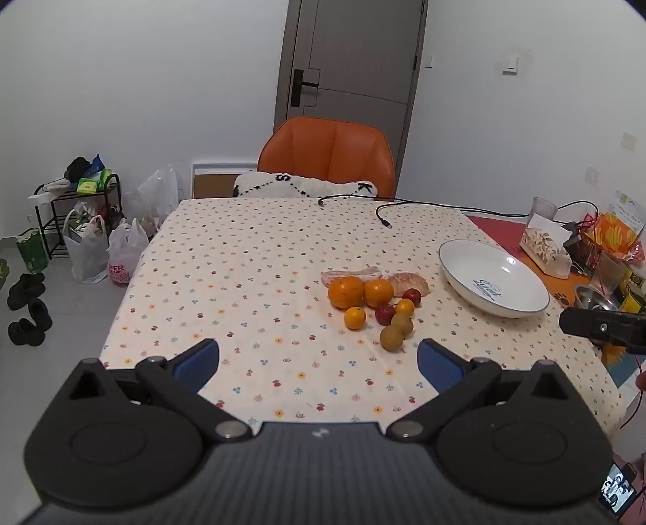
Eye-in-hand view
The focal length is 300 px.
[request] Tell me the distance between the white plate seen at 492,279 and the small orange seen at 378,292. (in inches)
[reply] Approximately 9.9 inches.
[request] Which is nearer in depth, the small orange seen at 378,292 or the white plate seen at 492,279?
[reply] The small orange.
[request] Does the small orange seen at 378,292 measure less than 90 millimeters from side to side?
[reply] Yes.
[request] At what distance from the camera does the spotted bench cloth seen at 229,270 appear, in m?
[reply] Approximately 0.405 meters.
